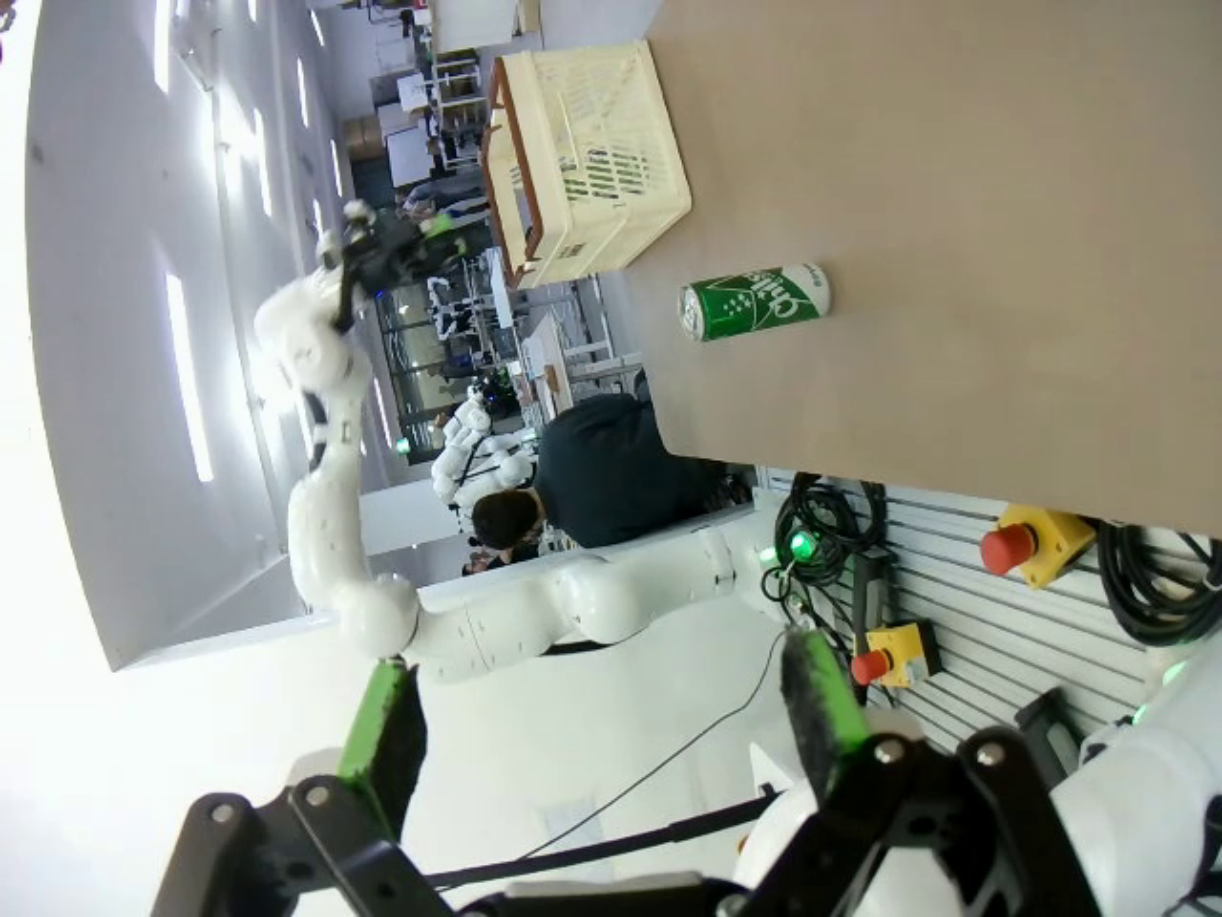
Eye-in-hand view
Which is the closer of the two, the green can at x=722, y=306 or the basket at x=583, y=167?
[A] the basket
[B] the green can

B

